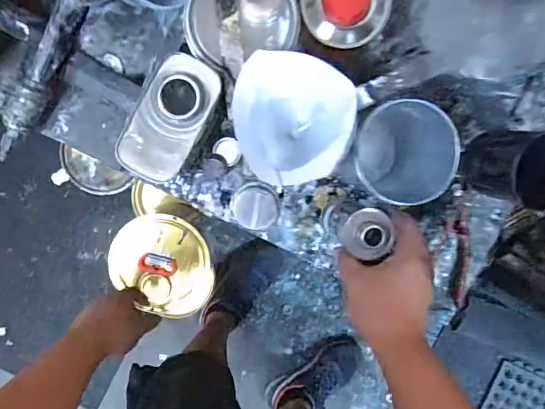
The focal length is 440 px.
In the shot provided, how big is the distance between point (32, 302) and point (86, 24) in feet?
2.689

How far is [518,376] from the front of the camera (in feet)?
4.028

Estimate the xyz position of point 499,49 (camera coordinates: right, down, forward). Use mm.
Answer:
(144, -98, 284)

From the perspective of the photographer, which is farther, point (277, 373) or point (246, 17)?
point (277, 373)

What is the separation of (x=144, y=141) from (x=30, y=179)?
832 mm

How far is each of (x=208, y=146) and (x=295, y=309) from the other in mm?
719

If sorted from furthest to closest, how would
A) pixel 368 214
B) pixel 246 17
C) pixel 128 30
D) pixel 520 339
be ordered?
pixel 520 339
pixel 128 30
pixel 368 214
pixel 246 17

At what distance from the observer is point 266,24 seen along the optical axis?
405mm

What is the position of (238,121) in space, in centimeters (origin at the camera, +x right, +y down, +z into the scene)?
(-3.2, -7.6, 40.0)

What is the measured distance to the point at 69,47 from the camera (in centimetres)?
52.4

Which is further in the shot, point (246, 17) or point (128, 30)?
point (128, 30)

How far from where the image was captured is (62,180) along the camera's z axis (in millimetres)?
1063

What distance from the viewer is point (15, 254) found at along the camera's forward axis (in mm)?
1076

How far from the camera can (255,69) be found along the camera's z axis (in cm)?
39.3

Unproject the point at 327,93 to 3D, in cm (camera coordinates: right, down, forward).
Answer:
(5.3, -10.7, 42.5)

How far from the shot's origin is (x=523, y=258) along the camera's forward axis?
928mm

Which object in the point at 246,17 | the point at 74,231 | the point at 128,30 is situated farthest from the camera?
the point at 74,231

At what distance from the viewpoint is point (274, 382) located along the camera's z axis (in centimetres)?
116.7

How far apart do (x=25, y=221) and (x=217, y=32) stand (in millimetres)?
891

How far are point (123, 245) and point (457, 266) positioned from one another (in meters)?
0.501

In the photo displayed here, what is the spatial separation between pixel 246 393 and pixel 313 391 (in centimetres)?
18.2

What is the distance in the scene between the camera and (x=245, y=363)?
1.135 metres
